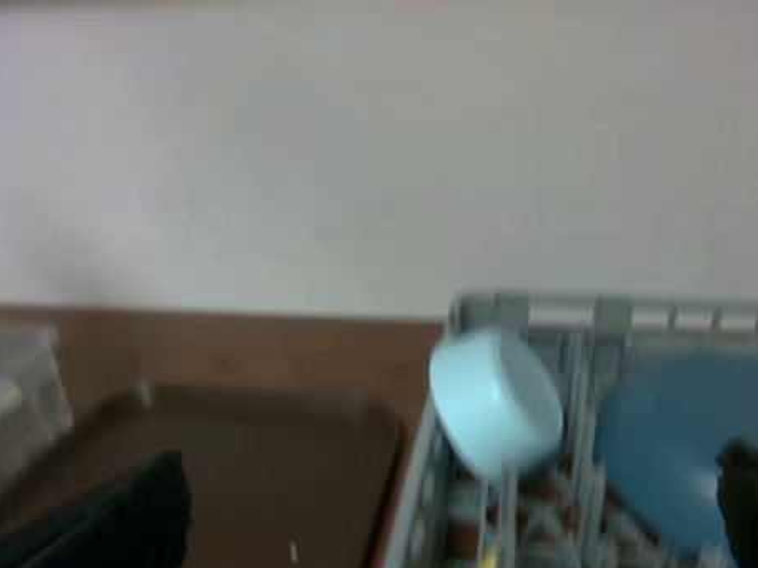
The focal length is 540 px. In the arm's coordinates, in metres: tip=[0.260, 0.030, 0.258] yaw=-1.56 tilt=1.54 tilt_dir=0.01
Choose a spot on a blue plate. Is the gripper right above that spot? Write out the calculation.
Blue plate: at (712, 398)
Where the gripper would land: below the image
Offset right in the image ≈ 0.172 m
Offset up in the image ≈ 0.226 m
Image right, in the arm's axes = (cos(yaw), sin(yaw)) = (cos(-1.56), sin(-1.56)) = (0.011, -1.000)
Image up, in the arm's axes = (-sin(yaw), cos(yaw)) = (1.000, 0.011)
Move = offset right * image right + offset up * image up = 0.172 * (0.011, -1.000) + 0.226 * (1.000, 0.011) = (0.228, -0.170) m
New position = tip + move = (0.260, 0.030) + (0.228, -0.170) = (0.488, -0.140) m
Distance to move = sqrt(0.228^2 + (-0.170)^2) = 0.284 m
Lined up (within 0.02 m)? 0.284 >= 0.02, so no
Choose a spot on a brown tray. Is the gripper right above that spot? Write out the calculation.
Brown tray: at (287, 457)
Where the gripper would land: below the image
Offset right in the image ≈ -0.149 m
Offset up in the image ≈ 0.289 m
Image right, in the arm's axes = (cos(yaw), sin(yaw)) = (cos(-1.56), sin(-1.56)) = (0.011, -1.000)
Image up, in the arm's axes = (-sin(yaw), cos(yaw)) = (1.000, 0.011)
Move = offset right * image right + offset up * image up = -0.149 * (0.011, -1.000) + 0.289 * (1.000, 0.011) = (0.287, 0.152) m
New position = tip + move = (0.260, 0.030) + (0.287, 0.152) = (0.547, 0.182) m
Distance to move = sqrt(0.287^2 + 0.152^2) = 0.325 m
Lined up (within 0.02 m)? 0.325 >= 0.02, so no
